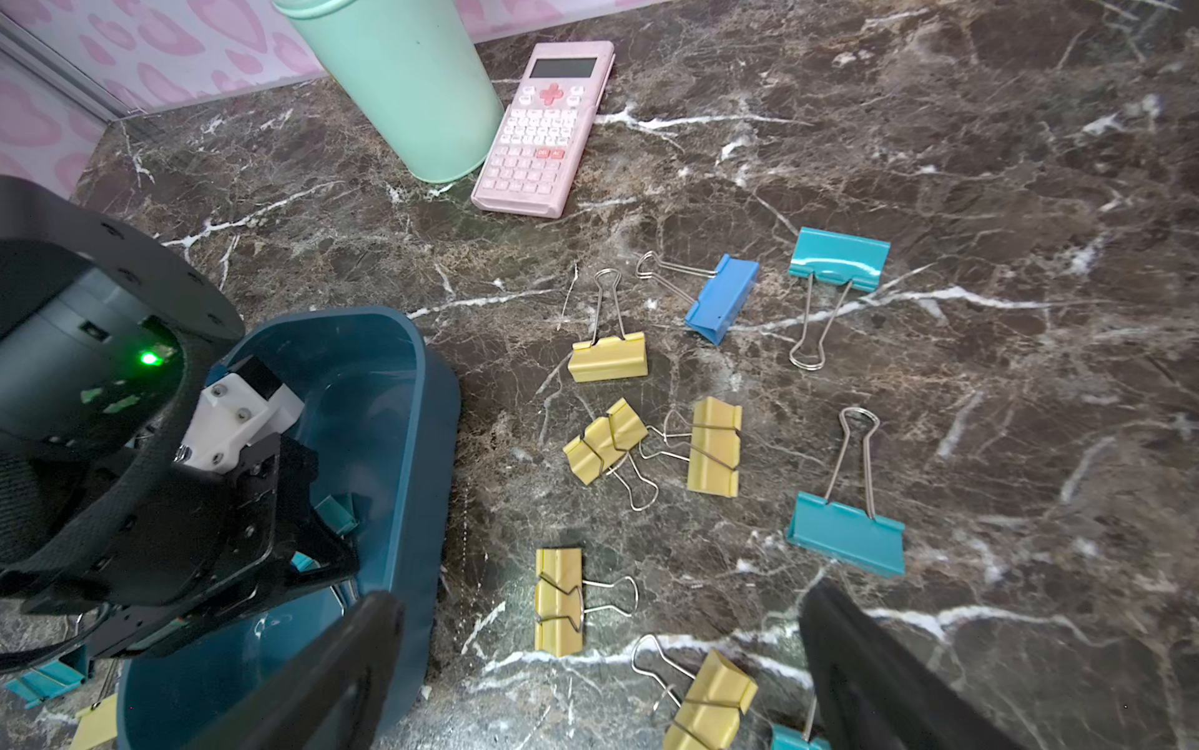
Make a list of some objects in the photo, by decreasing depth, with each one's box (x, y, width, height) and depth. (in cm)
- pink calculator: [471, 41, 143, 177]; 34.1 cm
- blue plastic bin: [118, 308, 342, 442]; 32.0 cm
- mint green cup: [273, 0, 230, 183]; 29.8 cm
- yellow binder clip: [568, 268, 80, 114]; 27.3 cm
- blue binder clip: [636, 251, 123, 94]; 26.8 cm
- blue binder clip: [789, 228, 102, 143]; 25.8 cm
- yellow binder clip: [563, 398, 96, 114]; 25.5 cm
- yellow binder clip: [639, 397, 104, 101]; 23.9 cm
- yellow binder clip: [535, 548, 104, 110]; 23.1 cm
- blue binder clip: [786, 406, 119, 171]; 21.2 cm
- yellow binder clip: [631, 635, 126, 115]; 20.6 cm

